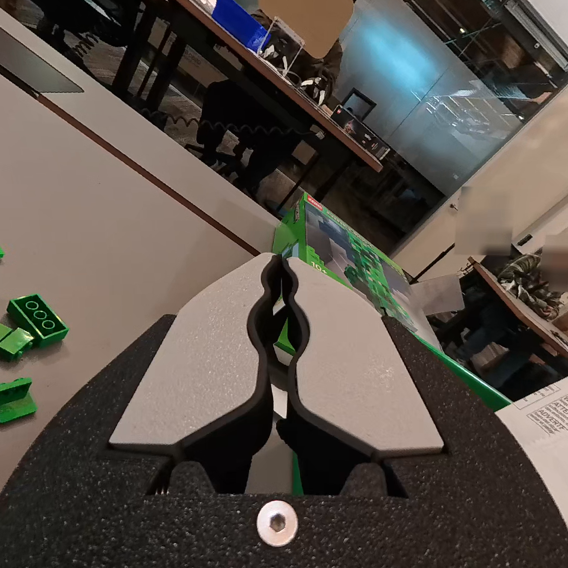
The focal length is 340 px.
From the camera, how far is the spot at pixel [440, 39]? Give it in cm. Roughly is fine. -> 317 centimetres
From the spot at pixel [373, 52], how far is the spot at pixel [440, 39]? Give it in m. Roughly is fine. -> 0.60 metres
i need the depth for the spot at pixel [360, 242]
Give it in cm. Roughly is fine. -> 55 centimetres
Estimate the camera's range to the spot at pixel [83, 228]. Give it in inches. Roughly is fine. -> 12 inches
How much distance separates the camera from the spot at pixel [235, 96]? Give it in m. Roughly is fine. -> 1.64 metres
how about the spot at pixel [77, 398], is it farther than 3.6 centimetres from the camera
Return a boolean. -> true
